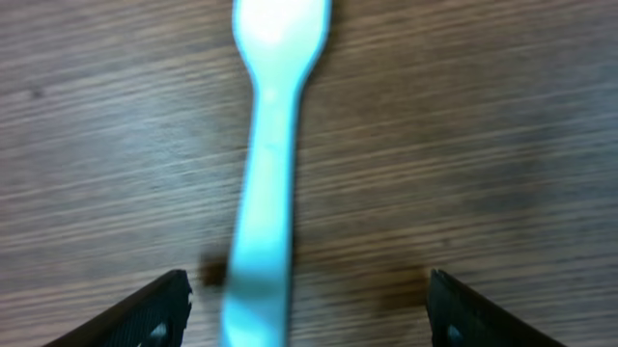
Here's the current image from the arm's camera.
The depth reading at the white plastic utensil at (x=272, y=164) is one hundred millimetres.
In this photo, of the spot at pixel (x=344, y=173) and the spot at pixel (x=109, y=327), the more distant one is the spot at pixel (x=344, y=173).
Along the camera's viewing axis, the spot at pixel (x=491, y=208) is ninety-eight millimetres out.
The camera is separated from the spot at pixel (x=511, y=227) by ninety-eight millimetres.
